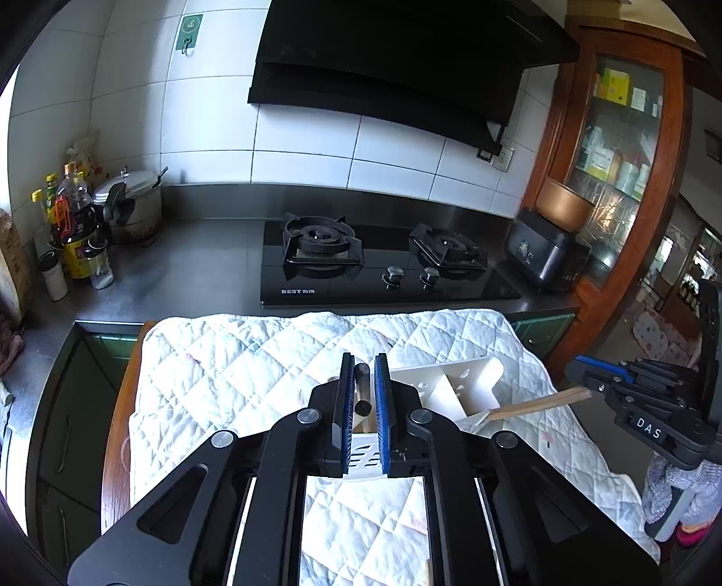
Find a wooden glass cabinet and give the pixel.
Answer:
(623, 135)

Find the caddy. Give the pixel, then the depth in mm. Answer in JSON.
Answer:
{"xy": [456, 383], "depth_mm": 297}

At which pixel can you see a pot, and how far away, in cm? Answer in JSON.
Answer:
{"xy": [136, 203], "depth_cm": 52.5}

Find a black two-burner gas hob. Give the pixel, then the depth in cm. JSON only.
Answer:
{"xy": [379, 262], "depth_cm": 76.5}

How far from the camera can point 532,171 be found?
105.2 cm

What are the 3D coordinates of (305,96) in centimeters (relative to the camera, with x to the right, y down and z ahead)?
(-16.8, -55.7, 64.1)

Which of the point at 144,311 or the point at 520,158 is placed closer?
the point at 144,311

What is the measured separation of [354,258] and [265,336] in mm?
352

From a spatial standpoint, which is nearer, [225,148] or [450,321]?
[450,321]

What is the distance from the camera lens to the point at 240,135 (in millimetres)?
703

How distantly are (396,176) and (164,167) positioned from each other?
81.1cm

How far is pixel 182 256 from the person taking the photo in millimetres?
600

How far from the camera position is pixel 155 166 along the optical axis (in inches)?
25.59

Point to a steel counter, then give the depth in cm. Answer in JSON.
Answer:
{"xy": [203, 266], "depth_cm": 58.5}

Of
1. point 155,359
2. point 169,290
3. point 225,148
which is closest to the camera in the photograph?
point 155,359

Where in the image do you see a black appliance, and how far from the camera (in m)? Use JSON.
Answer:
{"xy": [542, 253], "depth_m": 0.812}

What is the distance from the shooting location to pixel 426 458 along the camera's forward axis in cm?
6.6

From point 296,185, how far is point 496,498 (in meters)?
0.918

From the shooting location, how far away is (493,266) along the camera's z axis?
3.013 feet

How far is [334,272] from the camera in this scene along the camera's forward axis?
67.6 cm

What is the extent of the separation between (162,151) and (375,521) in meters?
1.048

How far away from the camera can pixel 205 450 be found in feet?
0.185

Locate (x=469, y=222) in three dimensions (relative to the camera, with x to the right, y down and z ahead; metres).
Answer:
(0.449, -0.297, 1.105)
